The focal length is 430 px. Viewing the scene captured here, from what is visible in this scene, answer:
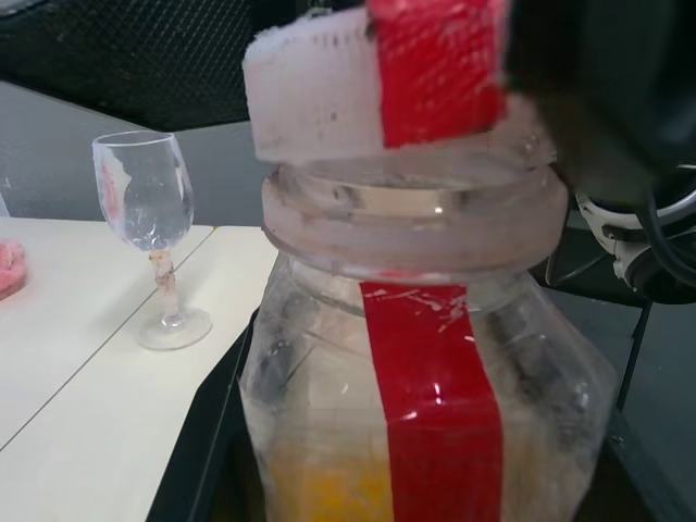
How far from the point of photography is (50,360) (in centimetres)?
37.6

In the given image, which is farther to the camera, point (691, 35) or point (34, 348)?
point (34, 348)

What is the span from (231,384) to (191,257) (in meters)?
0.521

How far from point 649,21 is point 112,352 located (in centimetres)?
42.8

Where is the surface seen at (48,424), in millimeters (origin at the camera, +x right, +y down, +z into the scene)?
(-218, 118, 310)

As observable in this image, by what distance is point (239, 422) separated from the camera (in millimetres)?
63

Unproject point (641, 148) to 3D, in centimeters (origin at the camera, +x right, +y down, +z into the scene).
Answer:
(5.3, -2.1, 7.5)

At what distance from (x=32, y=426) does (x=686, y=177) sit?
0.457 metres

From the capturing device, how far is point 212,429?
0.063 m

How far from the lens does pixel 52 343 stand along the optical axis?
0.398m

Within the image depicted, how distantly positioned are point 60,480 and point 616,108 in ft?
1.133

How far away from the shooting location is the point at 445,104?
7.0 cm

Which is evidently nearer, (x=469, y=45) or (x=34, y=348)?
(x=469, y=45)

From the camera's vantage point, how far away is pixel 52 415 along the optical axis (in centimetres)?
31.8

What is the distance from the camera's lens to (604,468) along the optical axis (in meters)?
0.063

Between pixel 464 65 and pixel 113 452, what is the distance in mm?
326

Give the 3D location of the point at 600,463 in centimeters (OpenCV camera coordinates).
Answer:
(3.8, 3.0, 6.3)

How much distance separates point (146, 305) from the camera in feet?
1.498

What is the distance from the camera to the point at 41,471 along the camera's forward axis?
0.277 m

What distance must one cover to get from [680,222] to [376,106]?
0.820 feet
